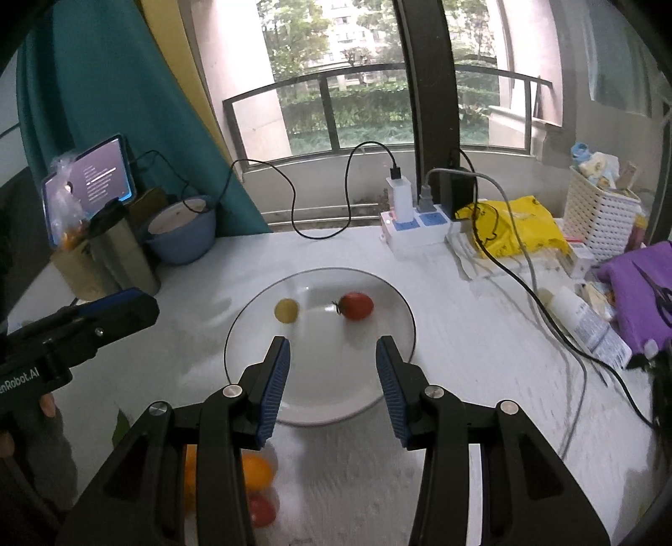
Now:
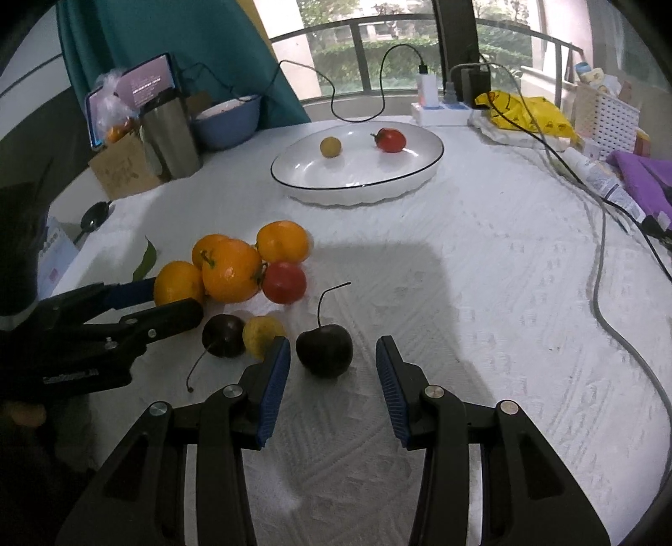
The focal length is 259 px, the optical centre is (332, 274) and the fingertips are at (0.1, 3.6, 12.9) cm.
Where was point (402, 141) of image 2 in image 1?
[369, 306]
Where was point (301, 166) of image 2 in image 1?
[256, 339]
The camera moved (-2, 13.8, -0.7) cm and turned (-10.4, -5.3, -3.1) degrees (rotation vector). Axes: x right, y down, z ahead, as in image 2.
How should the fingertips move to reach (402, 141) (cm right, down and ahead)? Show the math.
In image 1: (369, 306)
Lens distortion: too large to triangulate
Depth ≈ 25.1 cm
Right of the camera ≈ 7.7 cm
Down from the camera ≈ -14.7 cm
From the fingertips = (right, down, depth) - fingertips = (7.7, -14.7, 25.1) - (0.1, 3.6, 12.9) = (7.6, -18.3, 12.2) cm
Between the fingers? no
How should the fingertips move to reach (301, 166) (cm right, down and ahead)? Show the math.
In image 1: (256, 339)
Lens distortion: too large to triangulate
Depth ≈ 27.5 cm
Right of the camera ≈ -3.5 cm
Down from the camera ≈ -12.4 cm
From the fingertips = (right, down, depth) - fingertips = (-3.5, -12.4, 27.5) - (0.1, 3.6, 12.9) = (-3.6, -16.0, 14.6) cm
Between the fingers? no
